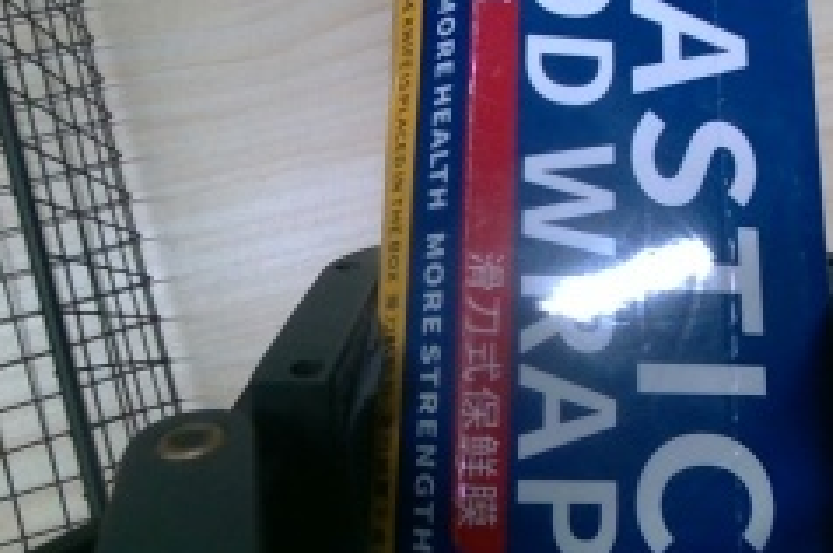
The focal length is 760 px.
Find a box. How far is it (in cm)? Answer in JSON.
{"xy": [607, 495], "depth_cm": 8.0}
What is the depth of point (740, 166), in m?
0.090
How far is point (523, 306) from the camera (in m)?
0.083
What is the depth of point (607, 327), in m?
0.084
